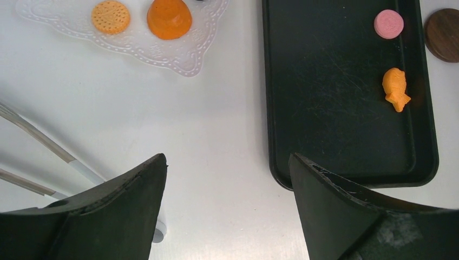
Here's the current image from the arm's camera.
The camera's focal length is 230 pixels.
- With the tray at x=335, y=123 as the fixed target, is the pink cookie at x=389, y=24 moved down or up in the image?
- down
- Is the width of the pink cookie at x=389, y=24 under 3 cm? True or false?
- false
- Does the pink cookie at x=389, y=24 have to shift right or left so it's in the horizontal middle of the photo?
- left
